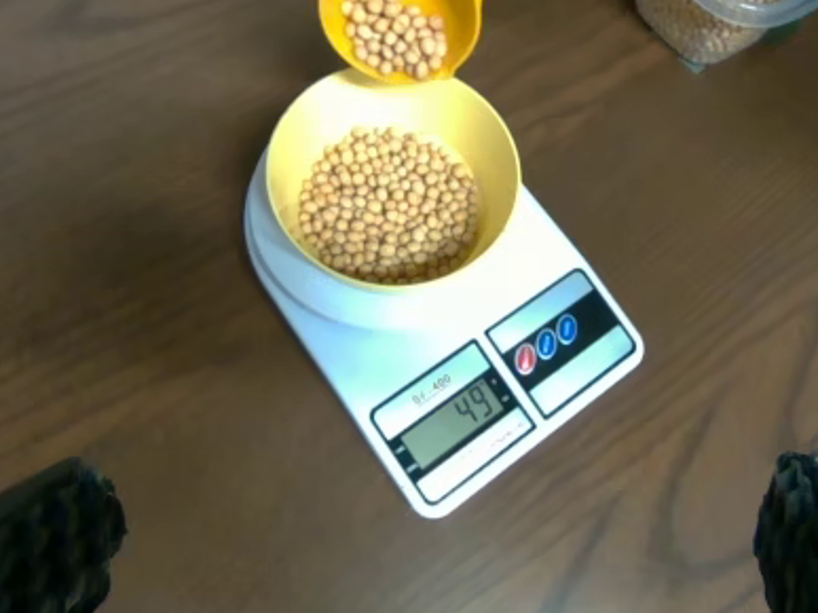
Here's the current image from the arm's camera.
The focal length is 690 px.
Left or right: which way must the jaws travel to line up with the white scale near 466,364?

right

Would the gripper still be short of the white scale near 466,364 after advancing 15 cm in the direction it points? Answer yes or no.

yes

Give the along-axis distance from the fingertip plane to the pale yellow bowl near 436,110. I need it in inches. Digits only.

11.0

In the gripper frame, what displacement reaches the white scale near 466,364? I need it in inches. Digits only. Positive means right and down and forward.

(0.4, 5.1, 8.8)

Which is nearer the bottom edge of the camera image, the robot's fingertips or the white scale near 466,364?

the robot's fingertips

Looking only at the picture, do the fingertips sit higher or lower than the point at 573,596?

higher

